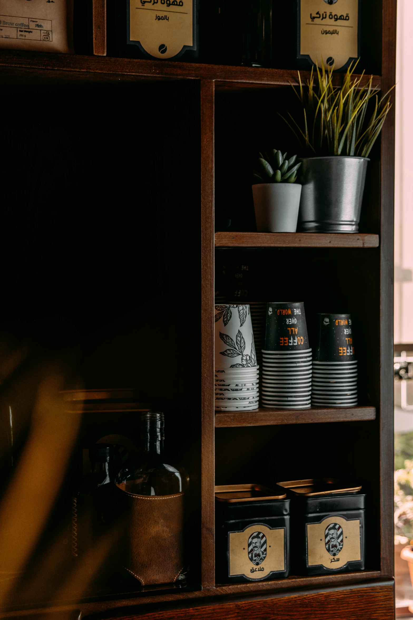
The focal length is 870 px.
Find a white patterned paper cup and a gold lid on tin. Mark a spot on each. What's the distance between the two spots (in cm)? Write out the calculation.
White patterned paper cup: at (234, 337), depth ≈ 125.6 cm
Gold lid on tin: at (319, 486), depth ≈ 133.9 cm
Difference across the image ≈ 26.8 cm
Depth difference = 133.9 - 125.6 = 8.3 cm
Straight-line distance = sqrt(difference across the image^2 + depth difference^2) = sqrt(26.8^2 + 8.3^2) = 28.1 cm
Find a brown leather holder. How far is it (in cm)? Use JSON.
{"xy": [152, 535], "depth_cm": 120.2}
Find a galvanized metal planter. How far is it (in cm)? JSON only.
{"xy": [331, 193], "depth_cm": 125.9}
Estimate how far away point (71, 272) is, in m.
1.41
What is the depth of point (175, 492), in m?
1.22
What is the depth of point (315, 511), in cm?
126.1
